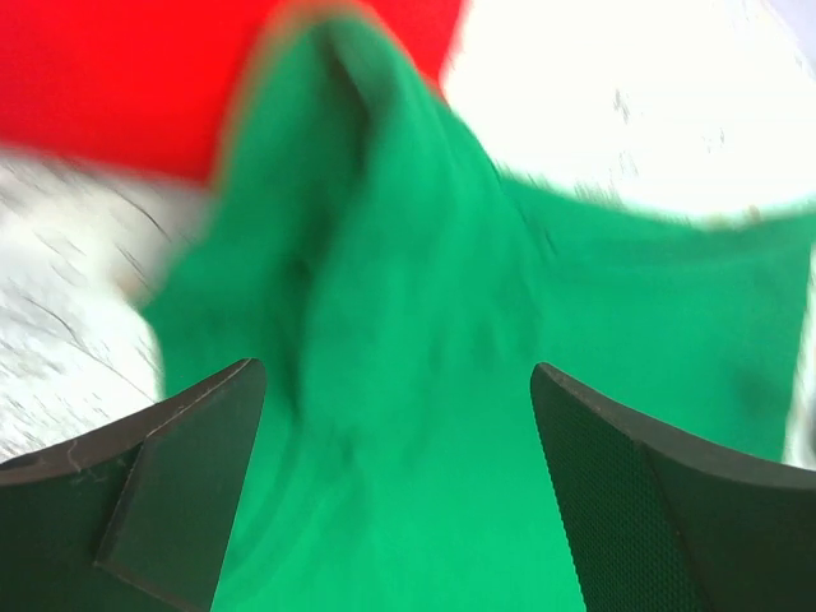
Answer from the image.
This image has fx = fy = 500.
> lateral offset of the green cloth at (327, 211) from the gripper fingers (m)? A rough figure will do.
That's 0.03 m to the left.
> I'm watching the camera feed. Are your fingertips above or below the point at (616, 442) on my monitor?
In the picture, the fingertips are above the point at (616, 442).
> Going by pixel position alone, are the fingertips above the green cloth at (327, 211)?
No.
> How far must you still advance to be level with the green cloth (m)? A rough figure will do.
I'd say 0.08 m.
